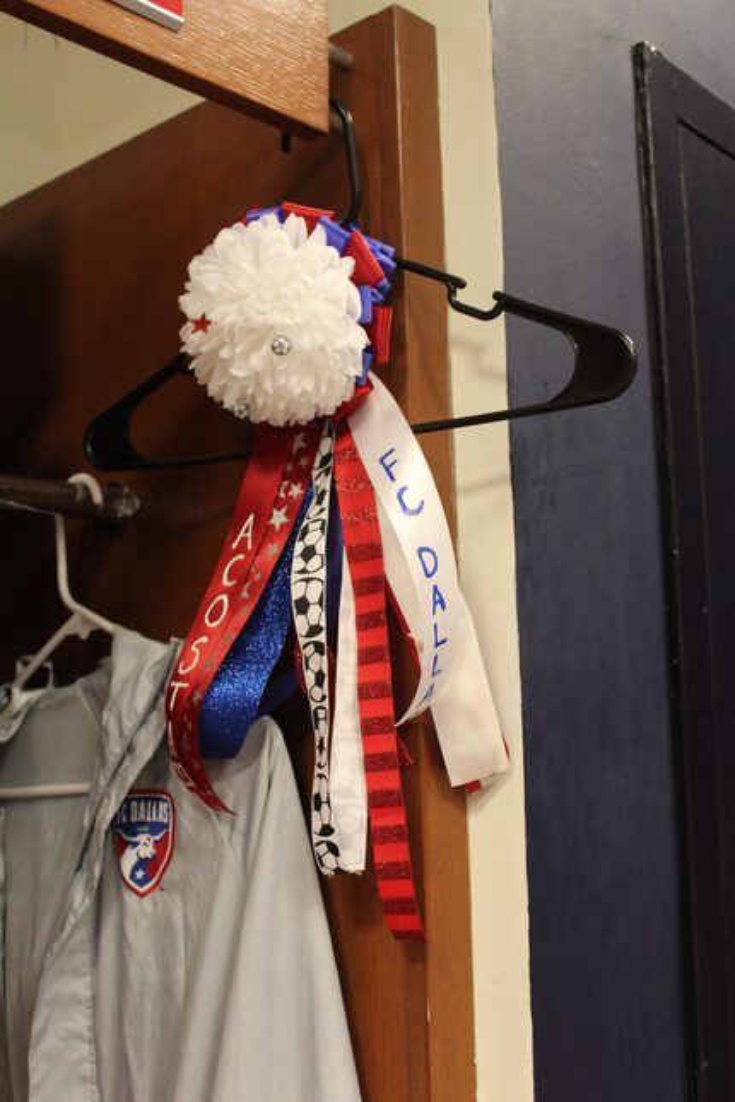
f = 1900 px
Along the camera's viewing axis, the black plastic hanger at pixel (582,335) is 138 centimetres out.
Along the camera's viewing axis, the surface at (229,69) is 134 centimetres out.
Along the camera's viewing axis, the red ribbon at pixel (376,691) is 138 centimetres out.
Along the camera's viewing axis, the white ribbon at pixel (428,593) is 136 centimetres out.
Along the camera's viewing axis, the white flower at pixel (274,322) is 135 centimetres out.
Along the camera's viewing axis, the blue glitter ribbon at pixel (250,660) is 142 centimetres out.
